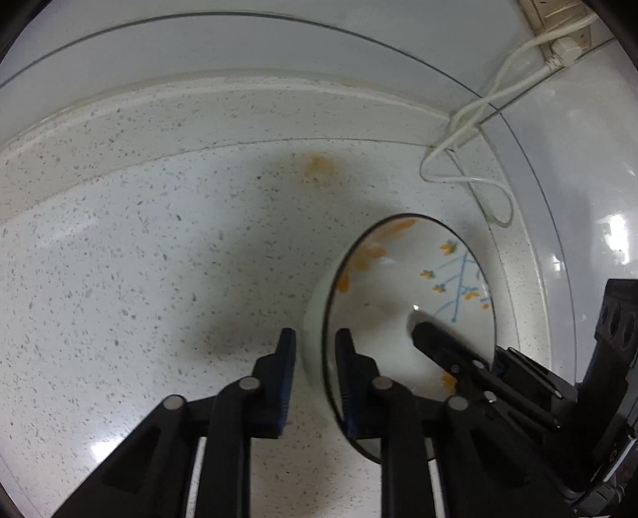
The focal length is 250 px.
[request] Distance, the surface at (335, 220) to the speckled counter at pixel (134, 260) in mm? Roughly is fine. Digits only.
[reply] 104
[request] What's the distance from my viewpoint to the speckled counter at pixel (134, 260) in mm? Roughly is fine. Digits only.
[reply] 92
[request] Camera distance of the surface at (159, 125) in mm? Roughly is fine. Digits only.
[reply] 100
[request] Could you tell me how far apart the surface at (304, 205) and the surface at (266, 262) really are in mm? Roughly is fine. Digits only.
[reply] 37
